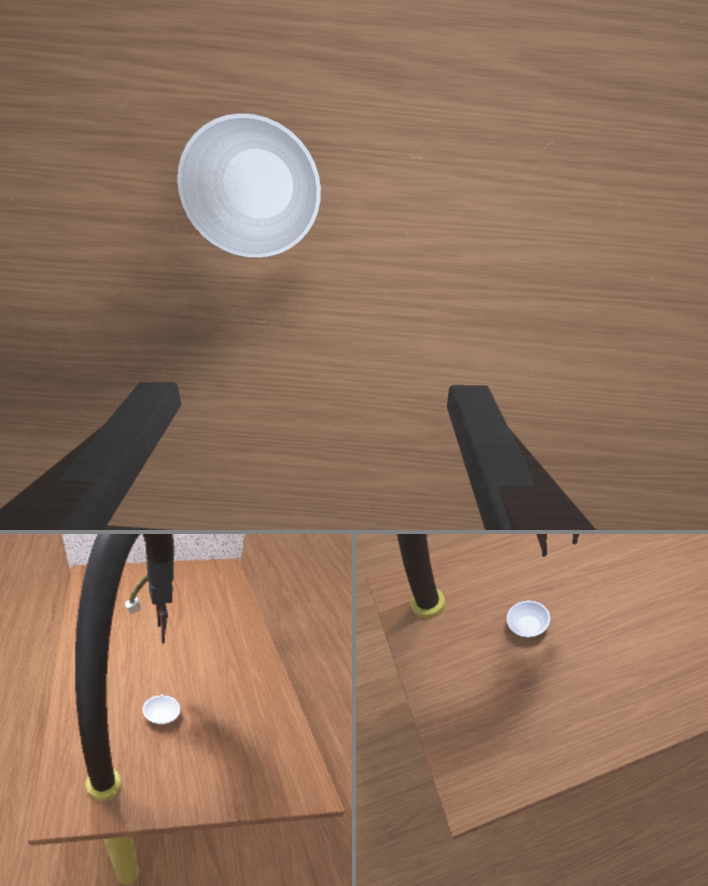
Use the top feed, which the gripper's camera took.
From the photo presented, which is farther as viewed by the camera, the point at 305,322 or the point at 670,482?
the point at 670,482

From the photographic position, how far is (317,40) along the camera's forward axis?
286 mm

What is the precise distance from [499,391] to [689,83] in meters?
0.31

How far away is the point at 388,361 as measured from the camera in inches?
15.05

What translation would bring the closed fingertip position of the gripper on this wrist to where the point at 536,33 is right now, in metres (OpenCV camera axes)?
(0.146, -0.206, 0.192)

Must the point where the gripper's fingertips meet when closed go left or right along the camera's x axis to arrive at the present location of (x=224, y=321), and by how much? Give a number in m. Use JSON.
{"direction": "left", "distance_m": 0.116}

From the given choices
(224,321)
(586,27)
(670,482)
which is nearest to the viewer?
(586,27)

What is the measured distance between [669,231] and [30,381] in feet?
2.09

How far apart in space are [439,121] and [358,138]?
0.07 metres

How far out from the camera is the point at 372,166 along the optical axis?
31.7 centimetres

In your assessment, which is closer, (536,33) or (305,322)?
(536,33)

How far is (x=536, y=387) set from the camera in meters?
0.39

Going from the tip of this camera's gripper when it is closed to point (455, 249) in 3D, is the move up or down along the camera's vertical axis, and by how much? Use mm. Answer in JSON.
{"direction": "up", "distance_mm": 46}

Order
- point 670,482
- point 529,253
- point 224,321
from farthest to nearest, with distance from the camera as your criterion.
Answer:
point 670,482, point 224,321, point 529,253

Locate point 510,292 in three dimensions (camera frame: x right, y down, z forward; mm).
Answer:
(147, 25, 355)

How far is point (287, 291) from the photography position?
14.04 inches

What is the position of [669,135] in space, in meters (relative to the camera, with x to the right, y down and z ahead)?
(0.255, -0.105, 0.306)

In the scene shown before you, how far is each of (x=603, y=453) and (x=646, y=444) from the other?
46mm

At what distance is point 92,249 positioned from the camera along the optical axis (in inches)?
13.54

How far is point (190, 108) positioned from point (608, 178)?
0.35 m

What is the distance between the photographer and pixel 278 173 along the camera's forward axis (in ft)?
1.04

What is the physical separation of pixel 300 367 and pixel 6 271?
0.29 m

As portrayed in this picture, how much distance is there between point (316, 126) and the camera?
0.31 metres

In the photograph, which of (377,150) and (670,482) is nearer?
(377,150)

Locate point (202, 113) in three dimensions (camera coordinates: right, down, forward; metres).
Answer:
(-0.121, -0.122, 0.304)

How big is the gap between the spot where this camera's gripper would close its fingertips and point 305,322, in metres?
0.28

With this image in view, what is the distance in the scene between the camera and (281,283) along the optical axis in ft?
1.16
